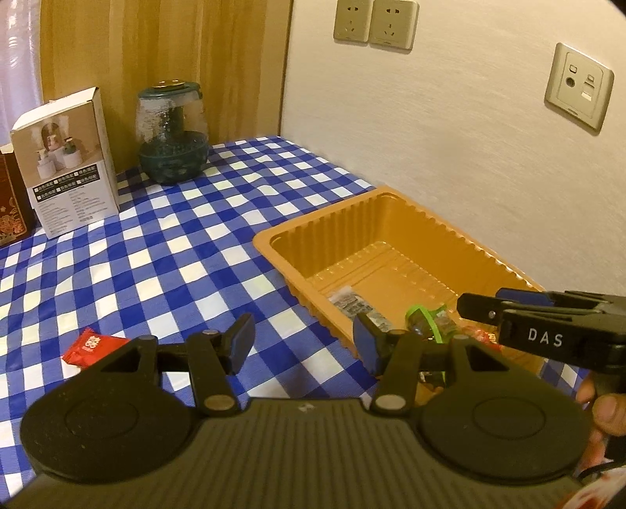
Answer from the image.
Query: What is the depth value of pixel (164, 60)?
1) 59 cm
2) 87 cm
3) 41 cm
4) 126 cm
Result: 3) 41 cm
Query: How far is pixel (164, 60) to pixel (221, 66)?
1) 26 cm
2) 58 cm
3) 6 cm
4) 12 cm
Result: 4) 12 cm
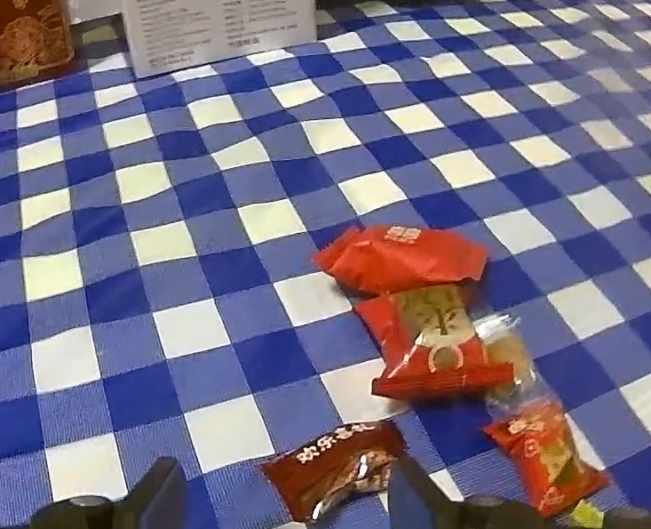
Query: What is the depth value of pixel (208, 94)?
1) 26 cm
2) 65 cm
3) 17 cm
4) 41 cm
Result: 4) 41 cm
Query: How far is pixel (567, 227) to pixel (208, 94)?
1) 16 cm
2) 24 cm
3) 34 cm
Result: 2) 24 cm
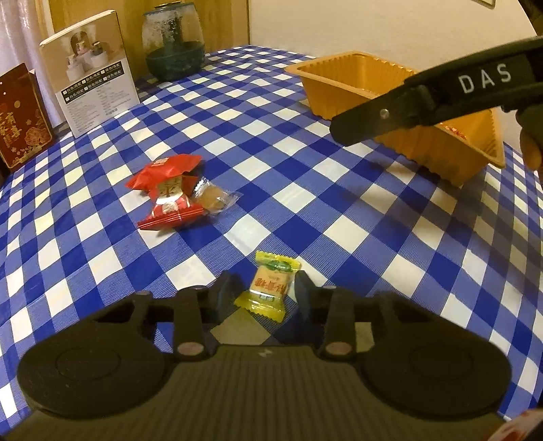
Query: What is the depth value of pixel (305, 41)?
1) 107 cm
2) 52 cm
Result: 2) 52 cm
Query: How far is pixel (418, 36) to pixel (302, 125)?
1) 34 cm
2) 66 cm
Result: 1) 34 cm
